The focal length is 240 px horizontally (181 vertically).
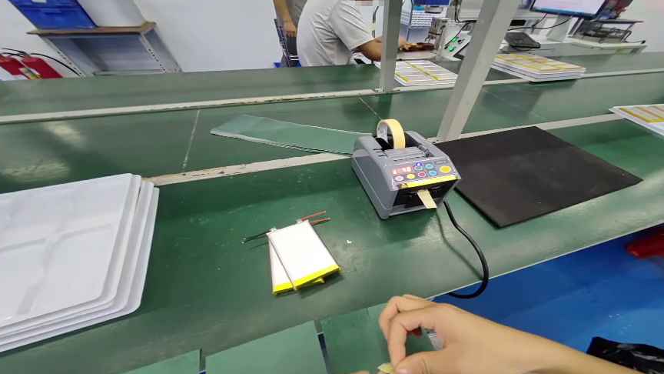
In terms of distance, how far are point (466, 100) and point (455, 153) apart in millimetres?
155

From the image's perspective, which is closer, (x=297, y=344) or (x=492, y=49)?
(x=297, y=344)

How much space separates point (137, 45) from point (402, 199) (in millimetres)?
3479

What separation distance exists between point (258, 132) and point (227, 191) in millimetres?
268

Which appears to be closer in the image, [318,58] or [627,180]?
[627,180]

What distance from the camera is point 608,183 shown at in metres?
0.45

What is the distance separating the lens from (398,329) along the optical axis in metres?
0.19

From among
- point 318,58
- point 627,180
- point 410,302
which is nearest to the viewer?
point 410,302

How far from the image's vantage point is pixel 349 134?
0.62 m

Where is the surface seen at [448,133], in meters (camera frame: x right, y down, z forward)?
(0.295, -0.180, 0.578)

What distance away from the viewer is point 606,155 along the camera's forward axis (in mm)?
520

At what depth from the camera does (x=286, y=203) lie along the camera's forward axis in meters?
0.47

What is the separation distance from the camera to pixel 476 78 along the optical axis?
0.45m

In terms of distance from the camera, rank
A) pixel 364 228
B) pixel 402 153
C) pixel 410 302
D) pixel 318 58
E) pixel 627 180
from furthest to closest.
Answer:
pixel 318 58, pixel 627 180, pixel 364 228, pixel 402 153, pixel 410 302

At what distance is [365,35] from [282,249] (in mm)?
1384

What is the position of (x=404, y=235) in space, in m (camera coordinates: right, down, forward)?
(0.123, 0.111, 0.393)

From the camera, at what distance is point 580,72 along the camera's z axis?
41.14 inches

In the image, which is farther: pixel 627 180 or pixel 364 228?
pixel 627 180

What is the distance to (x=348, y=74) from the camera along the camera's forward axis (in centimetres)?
131.4

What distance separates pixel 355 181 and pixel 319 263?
0.24m

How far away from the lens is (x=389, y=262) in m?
0.35

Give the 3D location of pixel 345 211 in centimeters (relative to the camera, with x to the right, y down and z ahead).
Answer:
(2.6, 6.0, 44.1)

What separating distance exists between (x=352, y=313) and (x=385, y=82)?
927 millimetres
